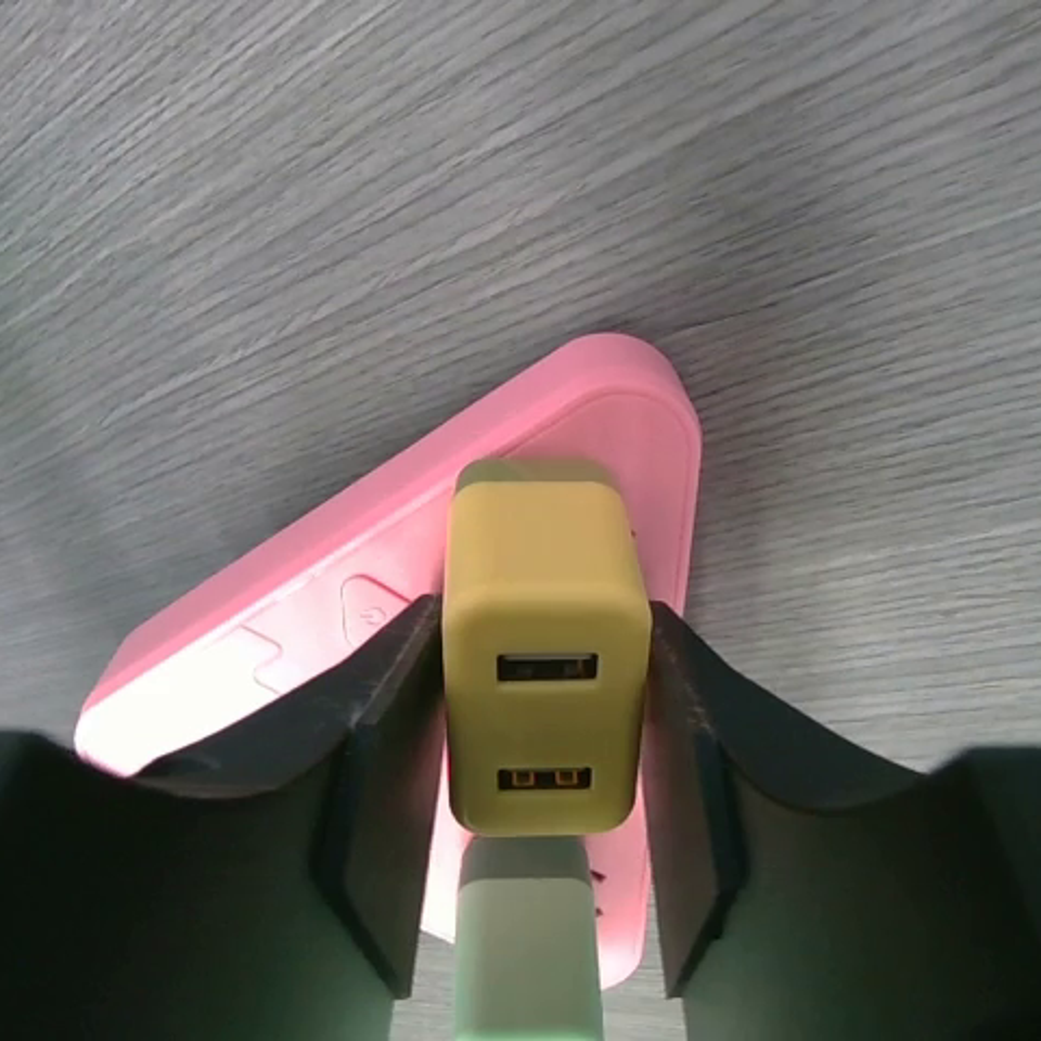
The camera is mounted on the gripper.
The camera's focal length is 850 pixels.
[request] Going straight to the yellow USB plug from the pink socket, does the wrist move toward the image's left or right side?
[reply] right
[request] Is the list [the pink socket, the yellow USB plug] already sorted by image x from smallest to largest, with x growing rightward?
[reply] yes
